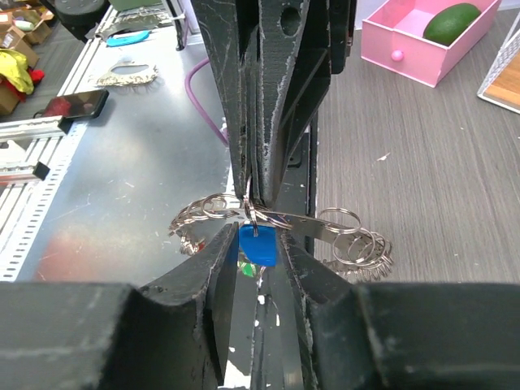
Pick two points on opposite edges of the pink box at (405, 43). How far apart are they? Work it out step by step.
Real size ≈ 18.4 cm
Edges: (361, 43), (475, 43)
Apparent size = 475 - 361 = 114 px
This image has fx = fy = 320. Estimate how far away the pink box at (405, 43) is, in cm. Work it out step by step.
Distance = focal length × real size / apparent size = 320 × 18.4 / 114 = 51.6 cm
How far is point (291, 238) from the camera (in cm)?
12.3
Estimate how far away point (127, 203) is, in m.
0.534
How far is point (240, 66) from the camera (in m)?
0.126
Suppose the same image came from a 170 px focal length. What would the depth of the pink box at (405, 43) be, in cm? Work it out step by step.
Distance = focal length × real size / apparent size = 170 × 18.4 / 114 = 27.4 cm
